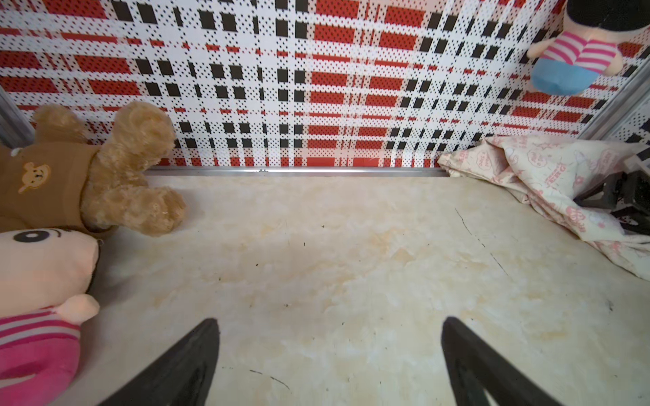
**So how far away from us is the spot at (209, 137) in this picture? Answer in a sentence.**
From where the picture was taken, the spot at (209, 137) is about 47.6 centimeters away.

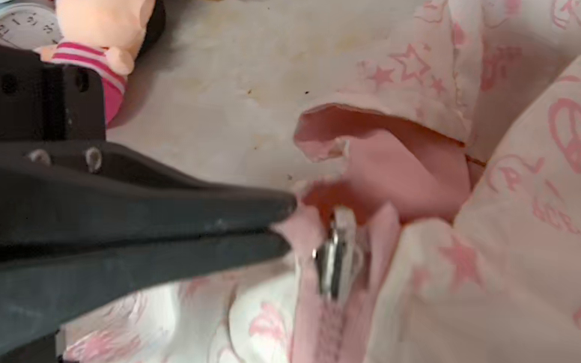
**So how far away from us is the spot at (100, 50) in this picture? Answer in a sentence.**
From where the picture was taken, the spot at (100, 50) is about 48.4 centimeters away.

